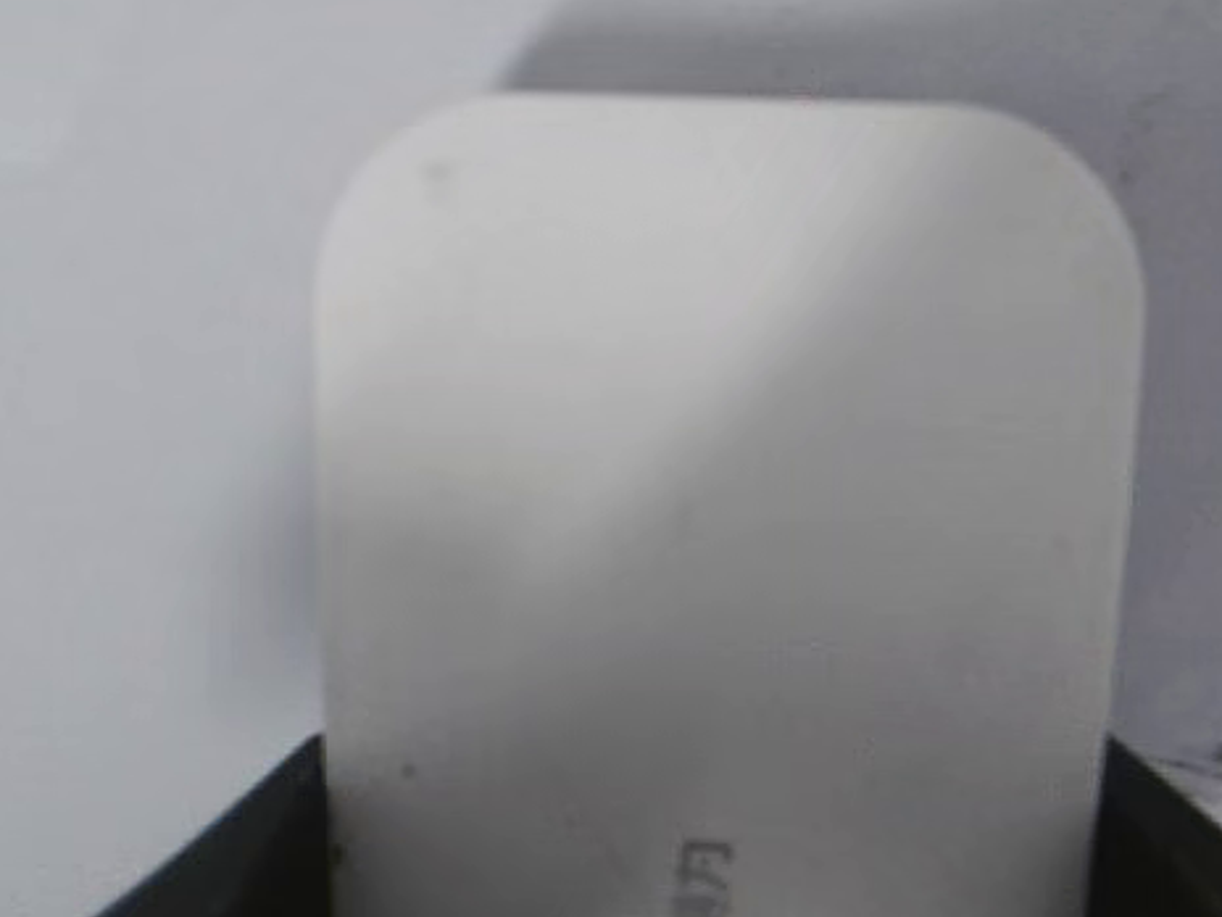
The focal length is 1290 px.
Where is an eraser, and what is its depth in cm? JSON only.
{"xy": [720, 644], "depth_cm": 9.5}
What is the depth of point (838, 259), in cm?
8.9
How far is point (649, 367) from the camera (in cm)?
9.1
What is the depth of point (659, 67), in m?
0.128
